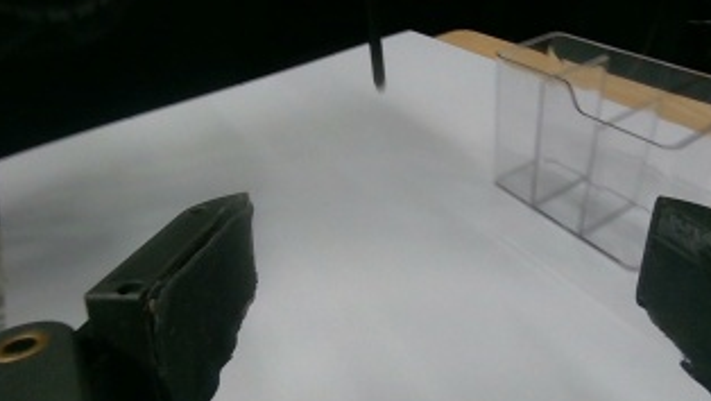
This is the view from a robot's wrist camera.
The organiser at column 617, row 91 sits 0.31 meters from the camera.
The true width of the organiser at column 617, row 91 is 0.13 meters.
